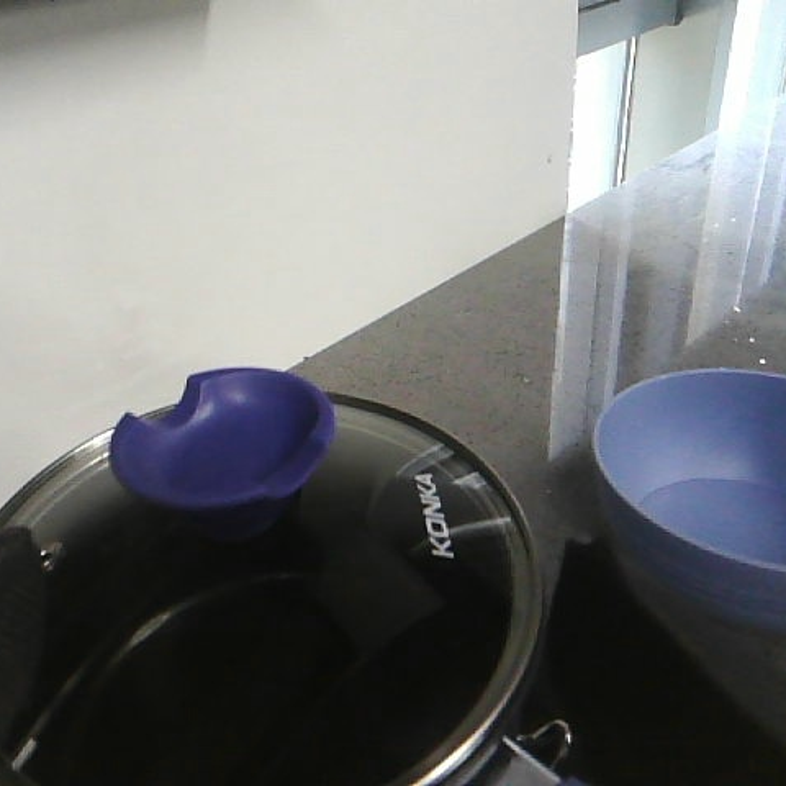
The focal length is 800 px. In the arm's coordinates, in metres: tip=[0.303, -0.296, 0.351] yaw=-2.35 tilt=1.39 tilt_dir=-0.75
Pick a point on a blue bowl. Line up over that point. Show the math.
Blue bowl: pixel (713, 454)
Going straight down, the gripper lands: below the picture
Gap right in the picture ≈ 0.207 m
Gap up in the picture ≈ 0.274 m
Picture right, in the arm's axes = (cos(yaw), sin(yaw)) = (cos(-2.35), sin(-2.35)) = (-0.703, -0.711)
Picture up, in the arm's axes = (-sin(yaw), cos(yaw)) = (0.711, -0.703)
Move = gap right · picture right + gap up · picture up = 0.207 · (-0.703, -0.711) + 0.274 · (0.711, -0.703) = (0.049, -0.340) m
New position = tip + move = (0.303, -0.296) + (0.049, -0.340) = (0.352, -0.636) m
Distance to move = √(0.049² + (-0.340)²) = 0.344 m
Already lined up (within 0.02 m)? 0.344 ≥ 0.02, so no
